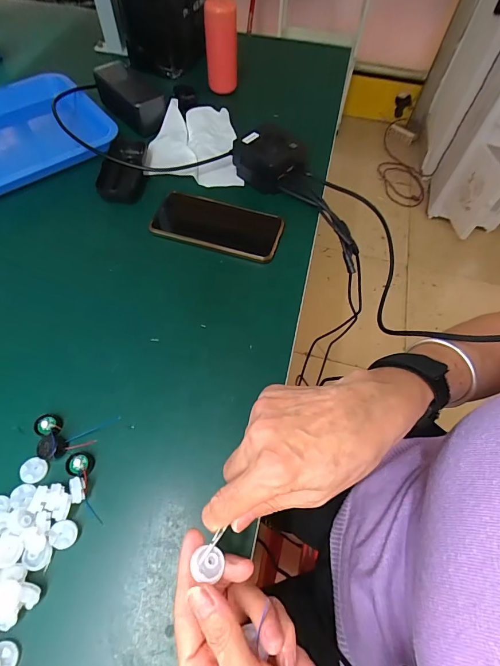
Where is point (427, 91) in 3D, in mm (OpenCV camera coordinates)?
(996, -1353, 1996)

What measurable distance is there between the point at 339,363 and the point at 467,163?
1021 millimetres

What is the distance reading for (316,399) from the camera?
238 millimetres

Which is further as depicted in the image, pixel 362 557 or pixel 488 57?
pixel 488 57

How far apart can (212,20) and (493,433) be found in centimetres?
66.1

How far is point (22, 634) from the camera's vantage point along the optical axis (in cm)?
26.7

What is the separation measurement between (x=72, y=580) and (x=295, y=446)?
22.4 centimetres

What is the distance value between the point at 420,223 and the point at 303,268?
1.55 m

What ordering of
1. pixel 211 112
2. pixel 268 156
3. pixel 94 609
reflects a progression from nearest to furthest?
pixel 94 609 < pixel 268 156 < pixel 211 112

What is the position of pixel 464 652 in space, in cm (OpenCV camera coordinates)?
(10.9, 16.3, 18.1)

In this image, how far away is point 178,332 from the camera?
39.6 centimetres

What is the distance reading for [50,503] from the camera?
29.7 cm

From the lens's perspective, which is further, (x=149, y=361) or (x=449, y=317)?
(x=449, y=317)

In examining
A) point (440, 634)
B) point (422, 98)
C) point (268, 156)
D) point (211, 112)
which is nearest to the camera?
point (440, 634)

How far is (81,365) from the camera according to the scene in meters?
0.38

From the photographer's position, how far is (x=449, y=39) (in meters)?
1.85

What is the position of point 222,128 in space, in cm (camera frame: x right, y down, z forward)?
(-4.4, -32.3, 56.2)

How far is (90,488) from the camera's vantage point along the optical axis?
0.32m

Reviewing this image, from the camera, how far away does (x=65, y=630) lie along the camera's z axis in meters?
0.27

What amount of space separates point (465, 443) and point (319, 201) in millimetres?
367

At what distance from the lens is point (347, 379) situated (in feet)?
0.83

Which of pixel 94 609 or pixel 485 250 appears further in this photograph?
pixel 485 250

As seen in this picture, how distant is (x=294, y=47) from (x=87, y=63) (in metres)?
0.43
